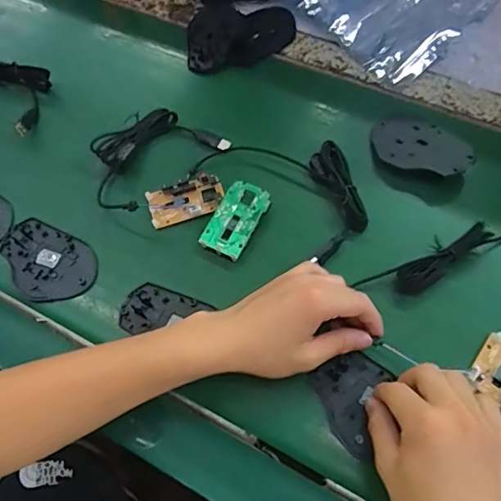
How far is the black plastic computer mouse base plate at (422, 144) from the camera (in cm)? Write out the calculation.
Endpoints: (369, 137), (474, 155)
Physical span: about 11.4 cm
Span in pixels = sqrt((474 - 369)^2 + (155 - 137)^2) = 107 px
Focal length: about 480 px
Depth = focal length * physical span / span in pixels = 480 * 11.4 / 107 = 51.1 cm
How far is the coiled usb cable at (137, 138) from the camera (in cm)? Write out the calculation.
Endpoints: (98, 205), (210, 131)
Physical span: about 15.0 cm
Span in pixels = sqrt((210 - 98)^2 + (205 - 131)^2) = 134 px
Depth = focal length * physical span / span in pixels = 480 * 15.0 / 134 = 53.7 cm
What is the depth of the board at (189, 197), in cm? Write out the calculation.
Endpoints: (149, 211), (222, 187)
Physical span: about 8.3 cm
Span in pixels = sqrt((222 - 149)^2 + (211 - 187)^2) = 77 px
Depth = focal length * physical span / span in pixels = 480 * 8.3 / 77 = 51.7 cm
